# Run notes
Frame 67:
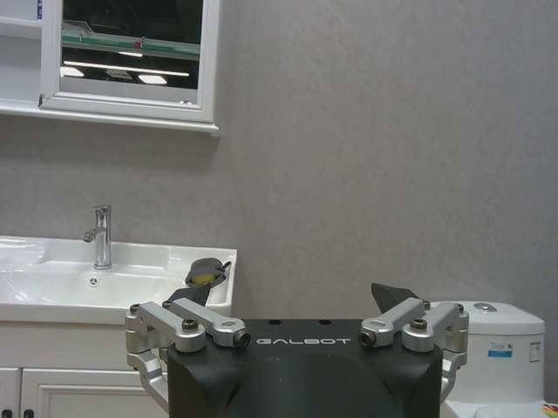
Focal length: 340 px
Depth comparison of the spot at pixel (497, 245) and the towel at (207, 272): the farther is the spot at pixel (497, 245).
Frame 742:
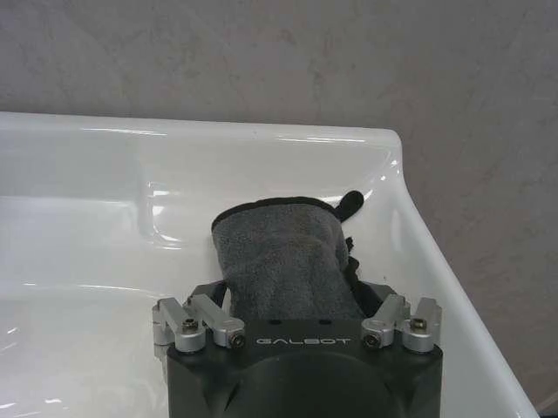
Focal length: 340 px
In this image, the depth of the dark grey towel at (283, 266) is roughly 0.184 meters.
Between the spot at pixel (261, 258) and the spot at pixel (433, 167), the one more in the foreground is the spot at pixel (261, 258).
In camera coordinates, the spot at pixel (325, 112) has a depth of 0.301 meters.
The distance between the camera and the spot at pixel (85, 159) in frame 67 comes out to 1.072 meters.
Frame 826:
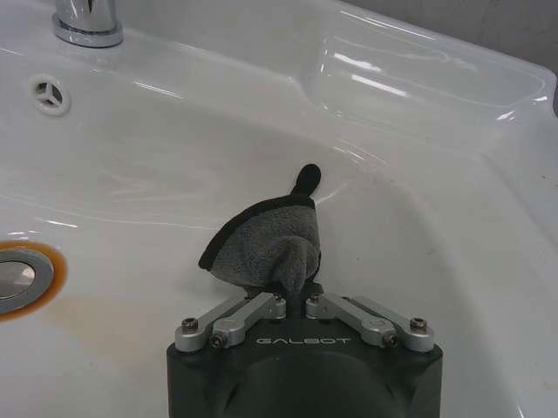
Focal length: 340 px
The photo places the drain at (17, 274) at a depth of 0.237 meters.
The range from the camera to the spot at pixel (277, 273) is 0.193 meters.
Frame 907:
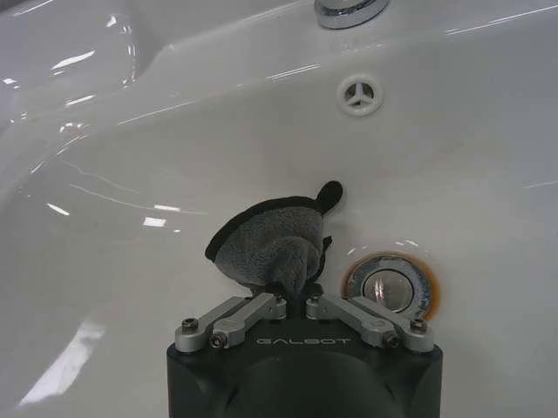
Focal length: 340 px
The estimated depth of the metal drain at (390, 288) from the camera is 0.243 meters.
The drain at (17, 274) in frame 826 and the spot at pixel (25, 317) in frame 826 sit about 0.034 meters from each other.
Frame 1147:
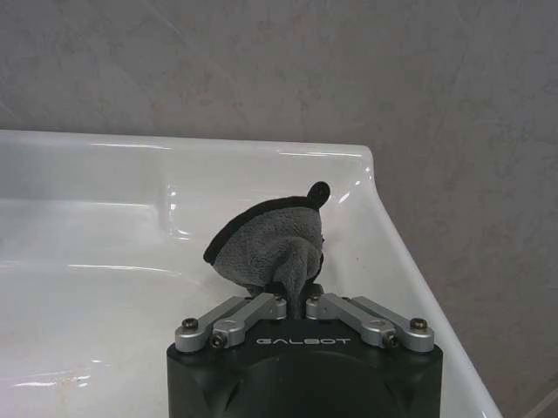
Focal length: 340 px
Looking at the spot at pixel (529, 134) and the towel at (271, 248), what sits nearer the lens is the towel at (271, 248).
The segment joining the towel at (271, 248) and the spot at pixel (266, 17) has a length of 0.230 meters.
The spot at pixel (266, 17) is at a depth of 0.307 meters.
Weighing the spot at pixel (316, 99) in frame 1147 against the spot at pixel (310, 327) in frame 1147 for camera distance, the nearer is the spot at pixel (310, 327) in frame 1147.
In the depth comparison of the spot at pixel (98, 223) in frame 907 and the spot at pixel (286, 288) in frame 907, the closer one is the spot at pixel (286, 288) in frame 907.
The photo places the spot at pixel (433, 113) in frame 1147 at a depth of 0.374 meters.
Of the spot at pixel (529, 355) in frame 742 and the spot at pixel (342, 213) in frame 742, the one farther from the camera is the spot at pixel (529, 355) in frame 742.
